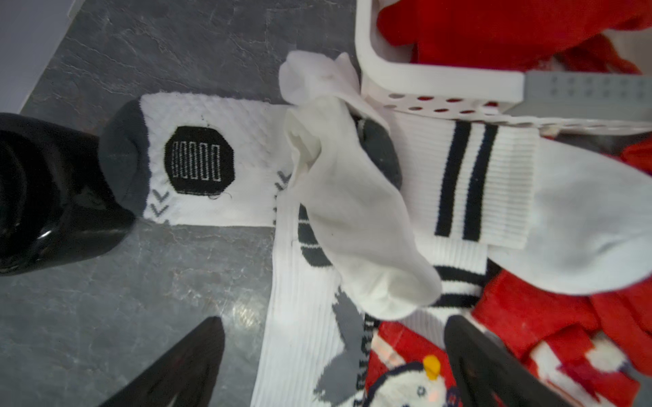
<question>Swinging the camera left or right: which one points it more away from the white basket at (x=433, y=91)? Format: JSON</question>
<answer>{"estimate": "left"}</answer>
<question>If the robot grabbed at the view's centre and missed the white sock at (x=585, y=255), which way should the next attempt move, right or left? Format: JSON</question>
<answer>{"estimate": "right"}</answer>
